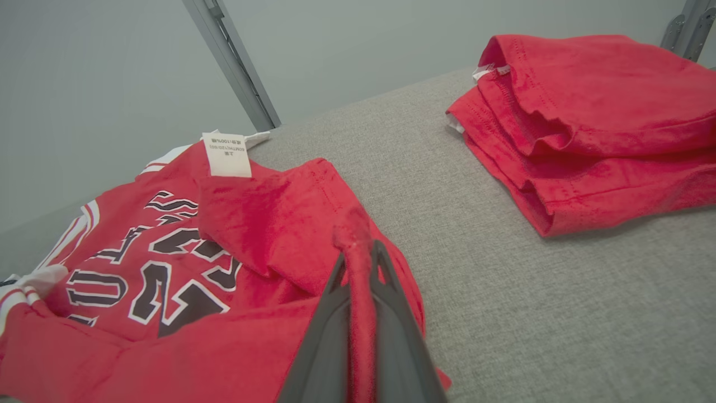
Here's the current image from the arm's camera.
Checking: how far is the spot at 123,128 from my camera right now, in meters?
0.606
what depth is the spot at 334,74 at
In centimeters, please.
58.0
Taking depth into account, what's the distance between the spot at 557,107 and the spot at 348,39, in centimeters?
49.9
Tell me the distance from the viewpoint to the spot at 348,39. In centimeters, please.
54.0
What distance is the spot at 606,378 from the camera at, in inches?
3.8
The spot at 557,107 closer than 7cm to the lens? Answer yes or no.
No
